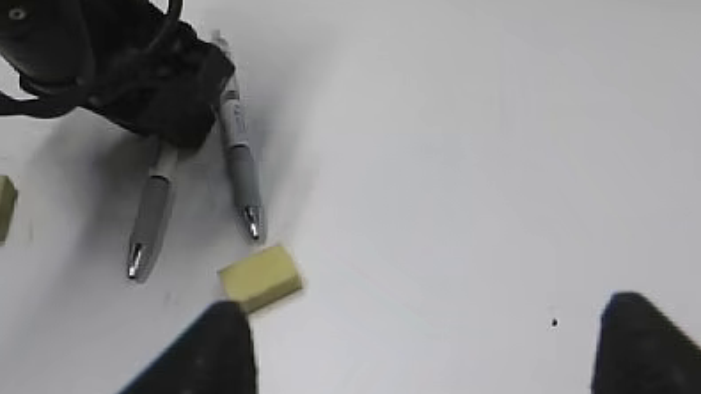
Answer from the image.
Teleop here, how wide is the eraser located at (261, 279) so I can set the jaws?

2.9 cm

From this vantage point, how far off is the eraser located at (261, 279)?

36.2 cm

